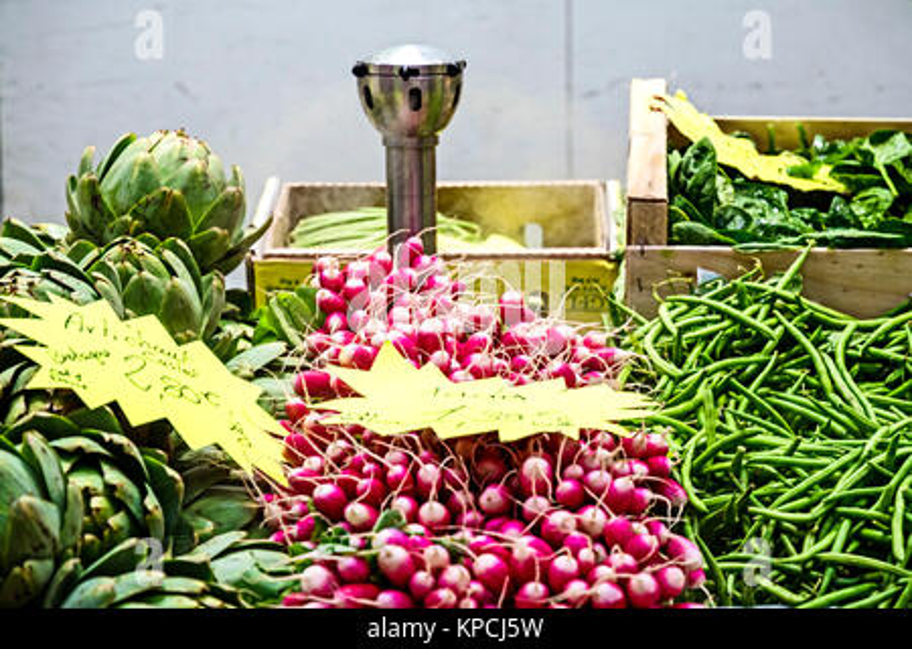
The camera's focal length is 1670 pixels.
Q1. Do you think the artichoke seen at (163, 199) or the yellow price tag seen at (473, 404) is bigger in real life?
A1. The yellow price tag.

